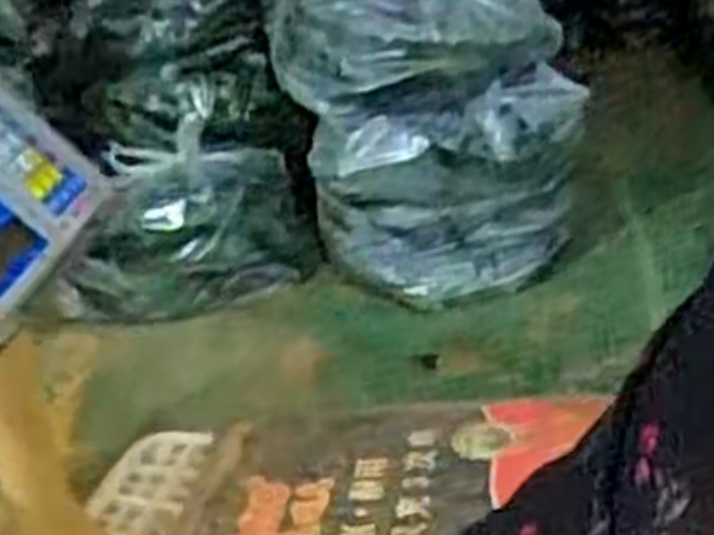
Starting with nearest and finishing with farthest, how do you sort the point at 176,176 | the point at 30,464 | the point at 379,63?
the point at 30,464
the point at 379,63
the point at 176,176

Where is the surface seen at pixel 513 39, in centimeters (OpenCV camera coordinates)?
(22.3, -32.4, 183.7)

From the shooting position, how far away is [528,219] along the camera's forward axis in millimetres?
1826

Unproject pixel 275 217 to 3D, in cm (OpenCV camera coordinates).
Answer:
(-11.8, -7.1, 188.3)

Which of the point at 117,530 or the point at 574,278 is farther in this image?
the point at 574,278

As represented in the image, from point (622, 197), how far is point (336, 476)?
1083 mm

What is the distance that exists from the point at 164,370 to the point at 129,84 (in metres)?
0.54

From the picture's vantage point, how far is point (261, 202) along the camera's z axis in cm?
188.1

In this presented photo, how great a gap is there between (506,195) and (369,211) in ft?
0.64

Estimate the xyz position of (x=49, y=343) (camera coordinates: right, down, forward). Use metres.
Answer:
(-0.410, 0.102, 1.736)

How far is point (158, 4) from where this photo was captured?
2071 mm

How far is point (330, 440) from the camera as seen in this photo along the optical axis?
1.03 meters

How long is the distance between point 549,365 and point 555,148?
31.2 cm

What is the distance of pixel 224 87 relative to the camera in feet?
6.62

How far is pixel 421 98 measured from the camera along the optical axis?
1750 millimetres

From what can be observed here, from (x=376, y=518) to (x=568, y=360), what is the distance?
1.02 m

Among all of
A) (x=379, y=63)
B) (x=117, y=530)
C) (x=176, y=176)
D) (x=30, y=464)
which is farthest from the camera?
(x=176, y=176)

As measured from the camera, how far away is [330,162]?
174.6 cm

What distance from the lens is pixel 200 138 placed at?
194.3cm

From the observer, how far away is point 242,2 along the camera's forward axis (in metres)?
2.09

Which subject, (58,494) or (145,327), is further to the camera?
(145,327)

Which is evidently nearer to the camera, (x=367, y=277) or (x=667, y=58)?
(x=367, y=277)

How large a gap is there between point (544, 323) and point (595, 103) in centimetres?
33.1
